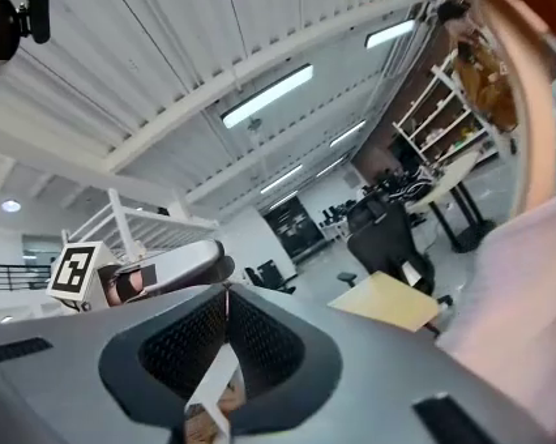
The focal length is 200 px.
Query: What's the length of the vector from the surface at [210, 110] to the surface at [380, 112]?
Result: Roughly 5.25 meters in a straight line.
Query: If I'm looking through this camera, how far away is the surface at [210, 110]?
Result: 2.02 meters or so.
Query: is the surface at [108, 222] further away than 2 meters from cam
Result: no
